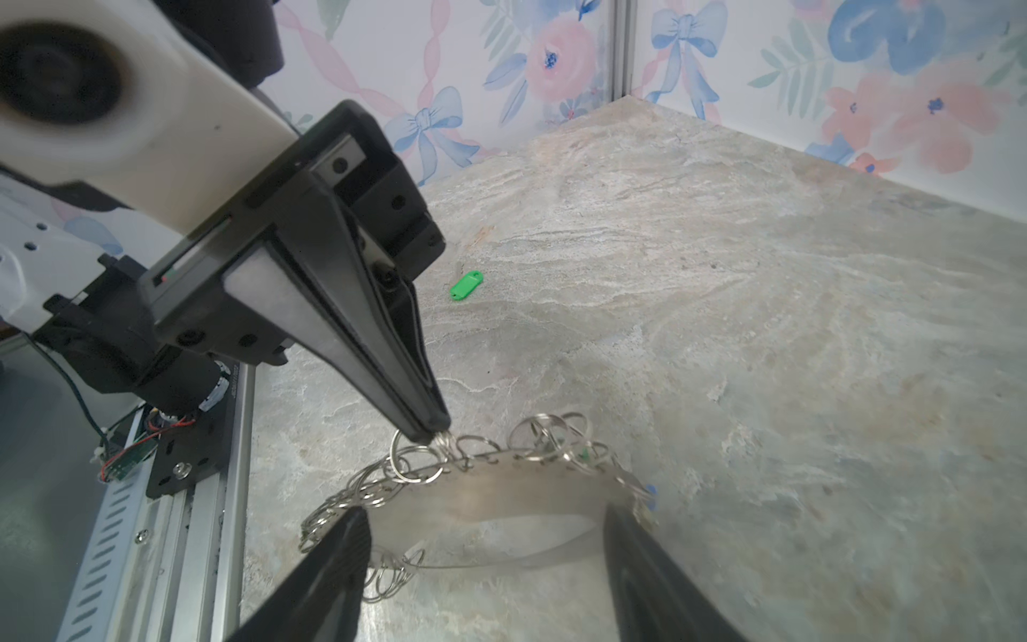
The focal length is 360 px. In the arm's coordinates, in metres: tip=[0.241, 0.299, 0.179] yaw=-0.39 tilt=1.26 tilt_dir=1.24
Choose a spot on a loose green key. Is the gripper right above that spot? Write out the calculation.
Loose green key: pixel (466, 284)
Going straight down, the gripper lands at: (536, 624)
Error right in the image ≈ -0.049 m
Error up in the image ≈ 0.293 m
Image right, in the arm's axes = (cos(yaw), sin(yaw)) = (cos(-0.39), sin(-0.39)) = (0.925, -0.380)
Image up, in the arm's axes = (-sin(yaw), cos(yaw)) = (0.380, 0.925)
Move = error right * image right + error up * image up = -0.049 * (0.925, -0.380) + 0.293 * (0.380, 0.925) = (0.066, 0.290) m
Goal = tip + move = (0.241, 0.299) + (0.066, 0.290) = (0.307, 0.589) m
Distance to move = sqrt(0.066^2 + 0.290^2) = 0.297 m
Lined up (within 0.02 m)? 0.297 >= 0.02, so no
